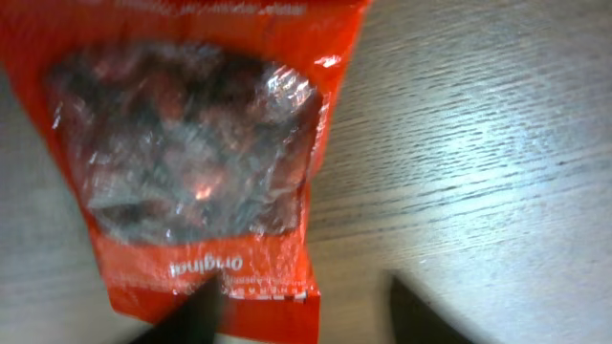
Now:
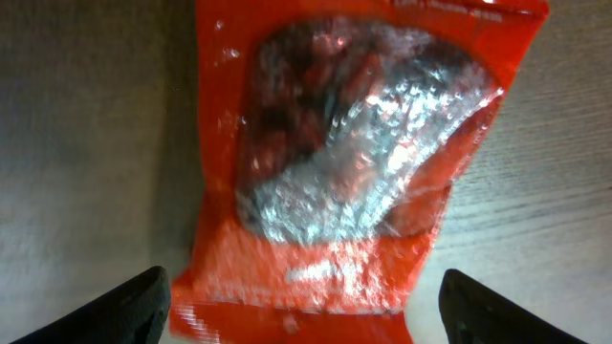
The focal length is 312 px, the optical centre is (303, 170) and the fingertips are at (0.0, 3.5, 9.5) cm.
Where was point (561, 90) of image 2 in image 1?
[462, 62]
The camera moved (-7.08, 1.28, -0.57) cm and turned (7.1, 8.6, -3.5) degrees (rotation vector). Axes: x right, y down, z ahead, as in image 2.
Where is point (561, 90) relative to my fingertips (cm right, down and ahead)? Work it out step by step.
Match in image 1: (462, 62)
Lens distortion: small
Corrected for the turn = (462, 62) rotated by (-7.1, -8.6, 3.5) degrees = (407, 116)
Parallax in x = 407 - 561 = -154 px
Pixels from centre = 407 - 303 = 104 px
Depth = (focal length * move right - pixels from centre * move ahead) / parallax = (312 * (-7.08) - 104 * (-0.57)) / (-154) = (-2208.96 - (-59.28)) / (-154) = -2149.68 / (-154) = 14.0 cm
Right of the camera: about 11.8 cm
Down from the camera: about -3.7 cm
From the fingertips = (right, down, depth) - fingertips = (11.8, -3.7, 14.0) - (0.0, 3.5, 9.5) = (11.8, -7.2, 4.5) cm
Between the fingers? no
